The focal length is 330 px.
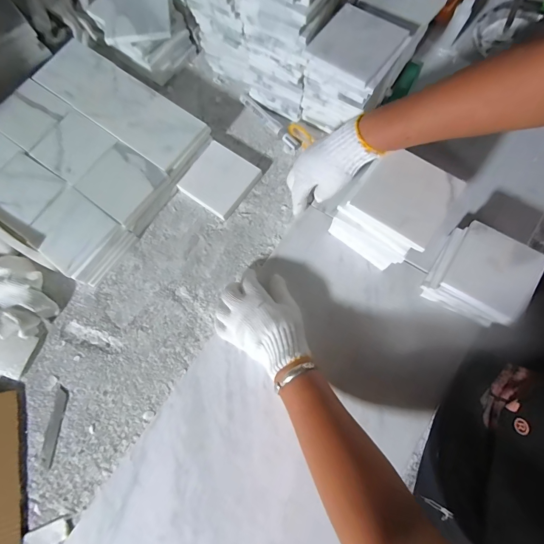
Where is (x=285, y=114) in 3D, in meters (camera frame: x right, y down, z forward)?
(0.023, -0.273, 0.567)

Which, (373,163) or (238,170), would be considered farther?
(238,170)

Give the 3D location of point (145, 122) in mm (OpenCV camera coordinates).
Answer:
(-198, -235, 515)

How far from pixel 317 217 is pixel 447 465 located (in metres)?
0.355

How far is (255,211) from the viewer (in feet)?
1.745

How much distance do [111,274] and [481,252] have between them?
531 millimetres

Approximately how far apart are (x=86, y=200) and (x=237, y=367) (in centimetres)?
32.9

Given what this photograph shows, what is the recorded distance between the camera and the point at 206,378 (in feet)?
1.516

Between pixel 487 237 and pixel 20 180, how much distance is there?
67.0 cm

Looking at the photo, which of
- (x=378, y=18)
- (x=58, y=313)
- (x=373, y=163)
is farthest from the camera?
(x=58, y=313)

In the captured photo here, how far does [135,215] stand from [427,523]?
0.493 m

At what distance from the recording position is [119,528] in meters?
0.418

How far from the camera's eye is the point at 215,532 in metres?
0.413

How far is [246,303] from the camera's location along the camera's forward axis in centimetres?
43.3

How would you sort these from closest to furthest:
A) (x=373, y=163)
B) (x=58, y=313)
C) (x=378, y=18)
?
(x=373, y=163), (x=378, y=18), (x=58, y=313)

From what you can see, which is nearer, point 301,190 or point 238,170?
point 301,190

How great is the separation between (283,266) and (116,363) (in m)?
0.282

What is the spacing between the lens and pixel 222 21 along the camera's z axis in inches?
19.73

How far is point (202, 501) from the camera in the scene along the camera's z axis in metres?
0.420

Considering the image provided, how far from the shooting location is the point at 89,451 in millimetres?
449

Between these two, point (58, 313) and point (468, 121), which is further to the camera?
point (58, 313)

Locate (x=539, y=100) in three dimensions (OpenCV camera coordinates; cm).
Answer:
(23.5, -15.1, 28.9)

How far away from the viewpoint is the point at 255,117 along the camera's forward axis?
57.6 cm
